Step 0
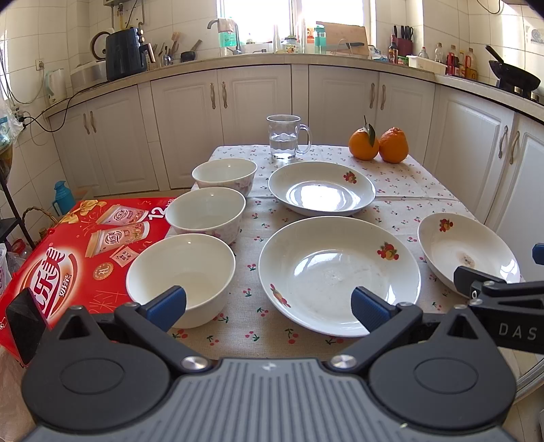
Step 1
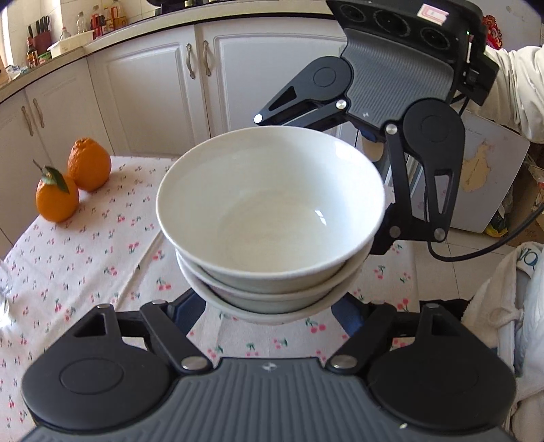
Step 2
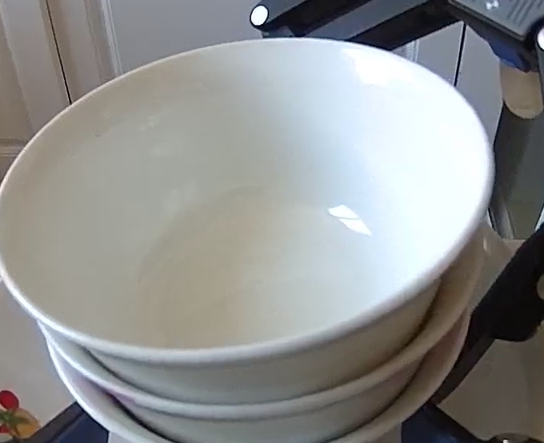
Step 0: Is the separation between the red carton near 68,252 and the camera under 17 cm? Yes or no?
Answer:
no
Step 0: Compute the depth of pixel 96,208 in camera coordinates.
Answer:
Roughly 49.6 cm.
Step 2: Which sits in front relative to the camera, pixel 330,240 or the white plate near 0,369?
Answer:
Pixel 330,240 is the nearer one.
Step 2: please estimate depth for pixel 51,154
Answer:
Its depth is about 12.6 cm.
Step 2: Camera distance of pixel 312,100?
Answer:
Somewhere near 15.2 cm.
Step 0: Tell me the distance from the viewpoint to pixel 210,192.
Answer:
It's roughly 37.1 cm from the lens.
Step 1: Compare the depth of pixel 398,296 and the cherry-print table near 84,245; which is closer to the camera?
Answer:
Pixel 398,296 is in front.
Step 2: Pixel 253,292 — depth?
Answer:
Maybe 13.9 cm.
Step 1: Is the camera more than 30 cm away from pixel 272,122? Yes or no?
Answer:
no
